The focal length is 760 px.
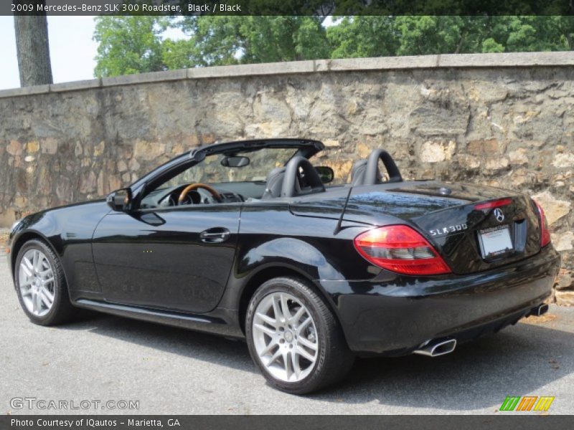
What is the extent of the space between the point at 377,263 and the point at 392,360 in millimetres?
1206

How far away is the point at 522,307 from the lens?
4402 millimetres

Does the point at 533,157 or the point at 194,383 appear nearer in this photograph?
the point at 194,383

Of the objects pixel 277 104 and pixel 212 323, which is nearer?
pixel 212 323

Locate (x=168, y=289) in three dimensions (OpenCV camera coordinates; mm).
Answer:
(-788, 493, 5035)

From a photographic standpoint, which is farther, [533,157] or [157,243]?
[533,157]

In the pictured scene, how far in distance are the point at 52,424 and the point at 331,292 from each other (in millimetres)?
1629

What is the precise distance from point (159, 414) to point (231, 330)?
78 cm

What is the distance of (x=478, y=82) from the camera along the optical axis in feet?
23.8

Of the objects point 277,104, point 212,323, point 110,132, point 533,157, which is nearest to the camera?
point 212,323

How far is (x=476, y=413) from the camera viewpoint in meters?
3.90

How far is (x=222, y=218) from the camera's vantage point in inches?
187

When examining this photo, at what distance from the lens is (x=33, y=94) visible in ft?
37.5

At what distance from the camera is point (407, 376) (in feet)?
15.0

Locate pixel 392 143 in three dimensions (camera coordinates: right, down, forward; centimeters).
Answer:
(107, -72, 770)

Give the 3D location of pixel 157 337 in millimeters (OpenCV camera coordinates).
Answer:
(-982, 933, 5750)

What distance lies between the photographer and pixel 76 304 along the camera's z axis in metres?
5.83

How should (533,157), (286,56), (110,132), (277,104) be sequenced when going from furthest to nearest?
(286,56) → (110,132) → (277,104) → (533,157)

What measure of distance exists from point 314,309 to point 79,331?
2.63m

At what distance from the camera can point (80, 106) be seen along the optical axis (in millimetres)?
10758

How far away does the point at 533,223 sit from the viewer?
4.67 meters

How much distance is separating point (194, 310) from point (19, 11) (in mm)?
10740

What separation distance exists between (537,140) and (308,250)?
12.1 feet
